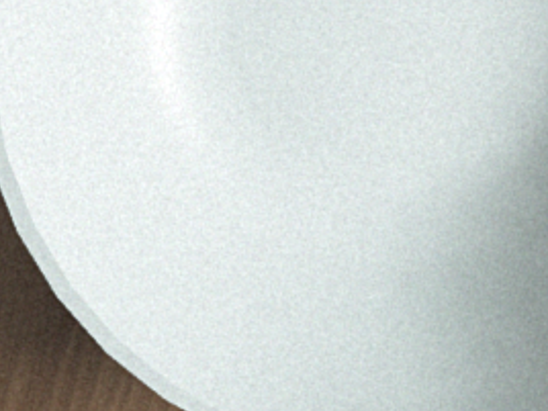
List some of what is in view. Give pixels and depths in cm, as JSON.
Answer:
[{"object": "bowl", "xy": [440, 86], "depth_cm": 23.5}]

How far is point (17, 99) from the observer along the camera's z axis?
0.197 meters

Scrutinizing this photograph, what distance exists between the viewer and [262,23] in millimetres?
228

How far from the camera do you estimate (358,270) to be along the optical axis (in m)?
0.237

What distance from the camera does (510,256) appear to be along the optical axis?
9.38 inches
